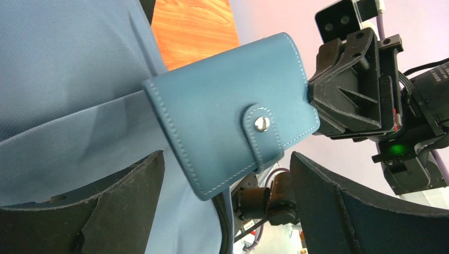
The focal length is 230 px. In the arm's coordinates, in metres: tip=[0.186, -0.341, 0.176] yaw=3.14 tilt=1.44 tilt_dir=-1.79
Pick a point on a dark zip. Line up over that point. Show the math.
Dark zip: pixel (225, 228)
Going straight down, the gripper lands at: (226, 155)
Offset right in the image: about 0.116 m
Offset up in the image: about -0.042 m
Image right, in the arm's axes = (cos(yaw), sin(yaw)) = (cos(3.14), sin(3.14)) = (-1.000, 0.002)
Image up, in the arm's axes = (-sin(yaw), cos(yaw)) = (-0.002, -1.000)
Move = offset right * image right + offset up * image up = 0.116 * (-1.000, 0.002) + (-0.042) * (-0.002, -1.000) = (-0.116, 0.042) m
New position = tip + move = (0.186, -0.341) + (-0.116, 0.042) = (0.070, -0.299) m
Length of the move = sqrt((-0.116)^2 + 0.042^2) = 0.123 m
Lined up to begin with (within 0.02 m)? 0.123 >= 0.02, so no
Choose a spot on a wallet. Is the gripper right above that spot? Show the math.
Wallet: pixel (234, 111)
Going straight down, the gripper lands at: (226, 155)
Offset right in the image: about -0.016 m, after correcting for the viewing angle (in raw pixels, the point is right of the landing spot)
Offset up in the image: about 0.020 m
Image right, in the arm's axes = (cos(yaw), sin(yaw)) = (cos(3.14), sin(3.14)) = (-1.000, 0.002)
Image up, in the arm's axes = (-sin(yaw), cos(yaw)) = (-0.002, -1.000)
Move = offset right * image right + offset up * image up = -0.016 * (-1.000, 0.002) + 0.020 * (-0.002, -1.000) = (0.016, -0.020) m
New position = tip + move = (0.186, -0.341) + (0.016, -0.020) = (0.202, -0.361) m
Length of the move = sqrt(0.016^2 + (-0.020)^2) = 0.026 m
Lined up (within 0.02 m)? 0.026 >= 0.02, so no
